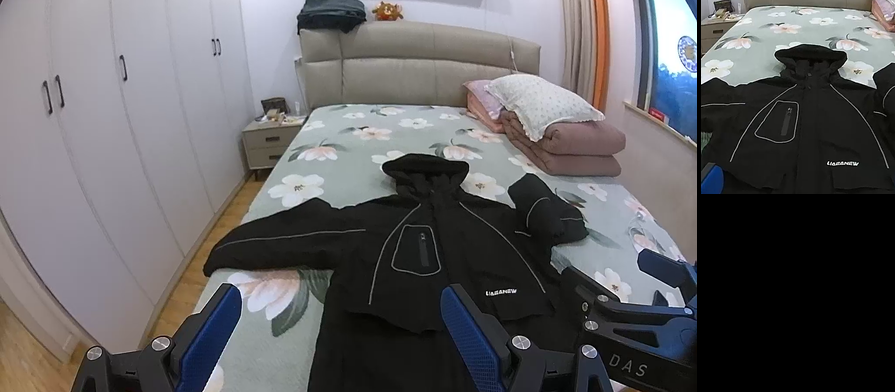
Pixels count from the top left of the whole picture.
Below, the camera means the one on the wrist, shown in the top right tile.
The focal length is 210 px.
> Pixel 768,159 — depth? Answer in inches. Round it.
Pixel 768,159 sits about 18 inches away.
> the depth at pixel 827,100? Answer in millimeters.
About 641 millimeters.
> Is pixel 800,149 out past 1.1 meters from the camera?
no
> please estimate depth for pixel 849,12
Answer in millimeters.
I'd say 1686 millimeters.
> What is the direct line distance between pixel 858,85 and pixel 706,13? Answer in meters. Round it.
I'd say 2.04 meters.
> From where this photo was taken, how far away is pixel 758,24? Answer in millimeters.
The depth is 1349 millimeters.
